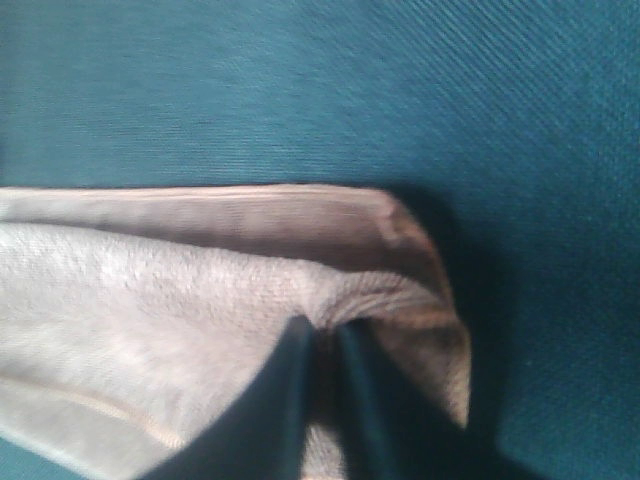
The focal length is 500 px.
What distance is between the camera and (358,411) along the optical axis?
0.08 meters

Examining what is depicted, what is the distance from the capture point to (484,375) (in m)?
0.13

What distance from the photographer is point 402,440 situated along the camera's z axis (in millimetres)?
69

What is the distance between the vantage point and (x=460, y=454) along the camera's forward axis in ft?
0.21

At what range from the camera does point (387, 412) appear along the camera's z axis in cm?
7.7

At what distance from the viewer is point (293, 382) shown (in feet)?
0.28

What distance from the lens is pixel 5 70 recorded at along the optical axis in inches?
8.61

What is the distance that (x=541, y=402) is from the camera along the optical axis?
0.420 feet

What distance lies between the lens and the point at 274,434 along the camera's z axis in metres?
0.07

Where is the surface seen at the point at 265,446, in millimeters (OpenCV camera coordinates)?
(-7, 30, 68)

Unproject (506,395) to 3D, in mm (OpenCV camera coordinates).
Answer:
(49, 45, 132)

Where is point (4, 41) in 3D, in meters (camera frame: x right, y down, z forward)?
(-0.136, -0.078, 0.217)
